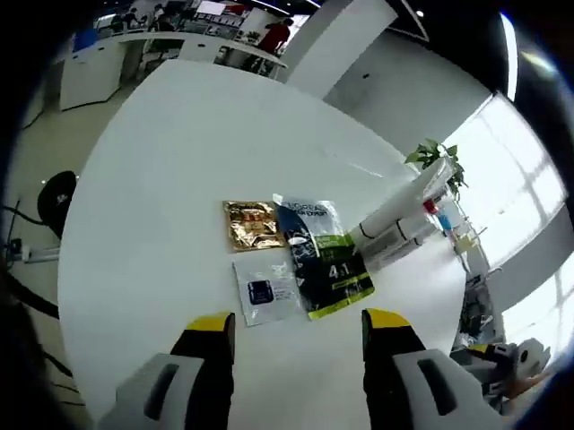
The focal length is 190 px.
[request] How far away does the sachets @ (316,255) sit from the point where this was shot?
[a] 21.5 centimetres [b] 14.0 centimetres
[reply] a
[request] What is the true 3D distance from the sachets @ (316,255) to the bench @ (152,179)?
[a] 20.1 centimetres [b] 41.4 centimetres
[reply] a
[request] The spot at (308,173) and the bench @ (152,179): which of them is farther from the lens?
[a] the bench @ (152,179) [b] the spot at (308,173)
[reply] b
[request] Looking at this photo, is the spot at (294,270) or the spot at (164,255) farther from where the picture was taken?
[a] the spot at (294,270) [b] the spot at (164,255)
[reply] a
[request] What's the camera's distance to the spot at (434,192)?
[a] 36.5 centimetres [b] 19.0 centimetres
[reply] b
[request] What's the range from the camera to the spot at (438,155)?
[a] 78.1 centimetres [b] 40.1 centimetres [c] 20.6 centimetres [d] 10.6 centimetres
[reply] a
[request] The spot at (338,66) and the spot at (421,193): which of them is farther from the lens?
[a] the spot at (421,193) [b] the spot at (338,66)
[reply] b
